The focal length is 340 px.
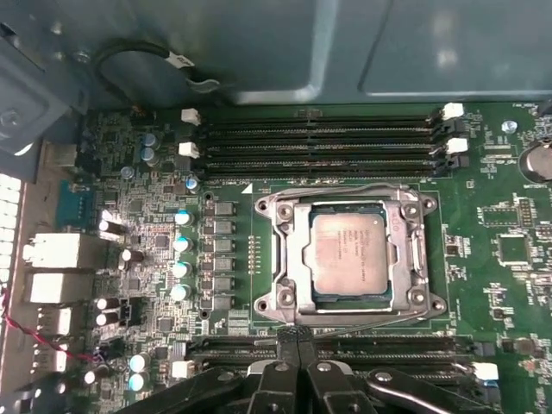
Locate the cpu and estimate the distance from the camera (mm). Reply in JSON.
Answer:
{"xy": [347, 257], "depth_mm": 182}

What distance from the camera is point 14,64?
0.425 ft

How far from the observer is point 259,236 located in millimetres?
194

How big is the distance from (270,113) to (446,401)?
16.8 centimetres

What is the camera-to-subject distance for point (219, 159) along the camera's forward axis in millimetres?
200

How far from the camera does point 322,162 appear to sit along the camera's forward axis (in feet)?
0.656

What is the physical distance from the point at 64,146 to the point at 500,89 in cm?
24.7

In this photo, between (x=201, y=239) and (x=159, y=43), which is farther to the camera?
(x=201, y=239)

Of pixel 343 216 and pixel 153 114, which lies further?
pixel 153 114

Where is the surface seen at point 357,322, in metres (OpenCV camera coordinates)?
(0.044, 0.059, 0.182)

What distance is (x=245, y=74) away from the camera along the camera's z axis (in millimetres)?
186

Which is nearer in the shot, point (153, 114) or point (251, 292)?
point (251, 292)

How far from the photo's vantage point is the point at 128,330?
0.613 ft

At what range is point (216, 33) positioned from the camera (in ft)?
0.502

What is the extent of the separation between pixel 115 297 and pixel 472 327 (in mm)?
193

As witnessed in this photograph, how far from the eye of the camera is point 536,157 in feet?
0.627

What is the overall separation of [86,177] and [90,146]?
0.070 feet

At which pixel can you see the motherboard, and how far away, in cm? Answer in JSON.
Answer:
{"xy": [509, 250], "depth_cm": 18.8}

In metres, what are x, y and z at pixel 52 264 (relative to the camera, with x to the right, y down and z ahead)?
(-0.109, 0.026, 0.166)
